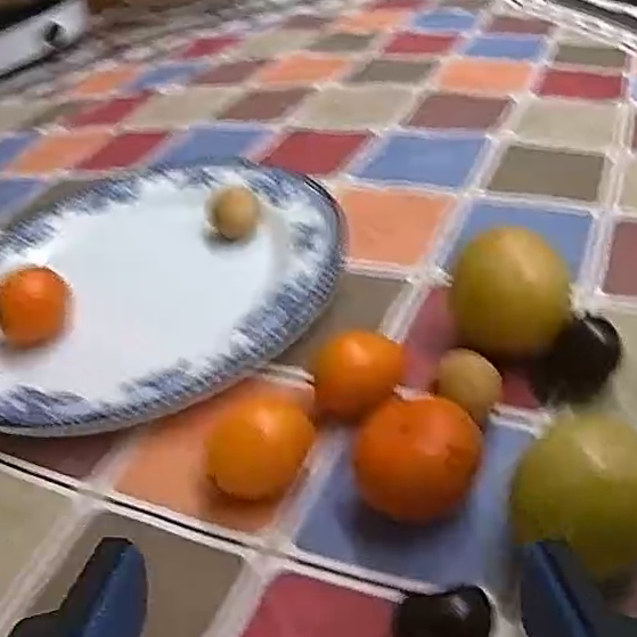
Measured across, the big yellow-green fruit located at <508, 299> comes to 4.6 centimeters.
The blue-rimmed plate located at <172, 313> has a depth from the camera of 32.3 centimeters.
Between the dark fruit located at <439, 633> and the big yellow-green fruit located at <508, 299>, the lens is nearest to the dark fruit.
